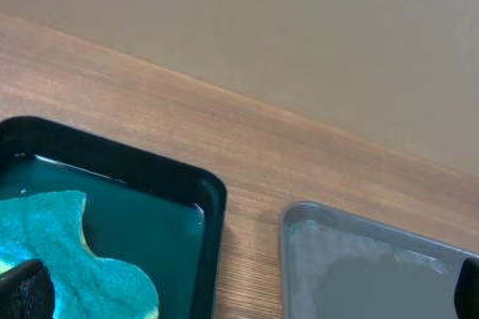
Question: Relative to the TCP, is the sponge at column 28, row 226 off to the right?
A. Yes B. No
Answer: B

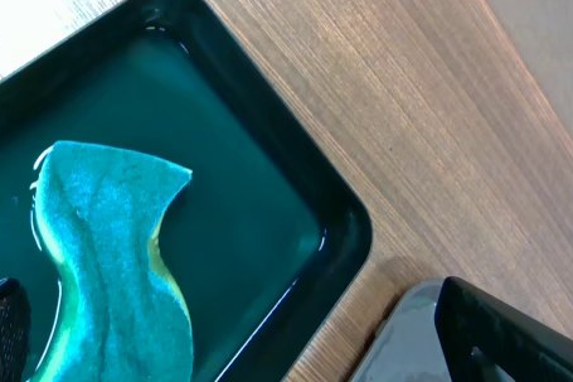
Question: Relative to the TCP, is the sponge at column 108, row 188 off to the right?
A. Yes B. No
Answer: B

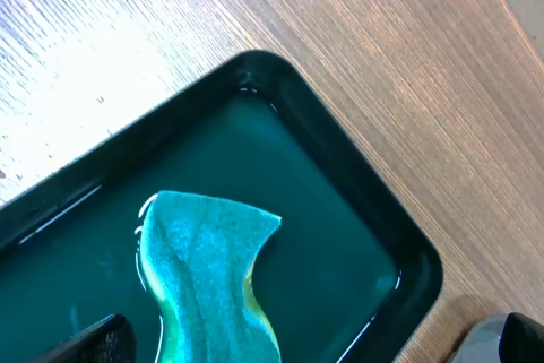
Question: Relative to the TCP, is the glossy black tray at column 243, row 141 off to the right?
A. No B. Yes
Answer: A

